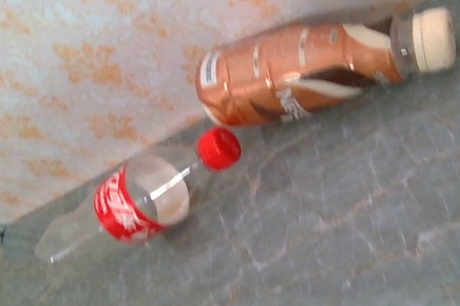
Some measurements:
### I'd like to know the width of the cream cap near <435, 40>.
2.1cm.

### Report the longest visible dimension of the cream cap near <435, 40>.
a. 2.0cm b. 0.8cm c. 1.3cm d. 3.2cm
d.

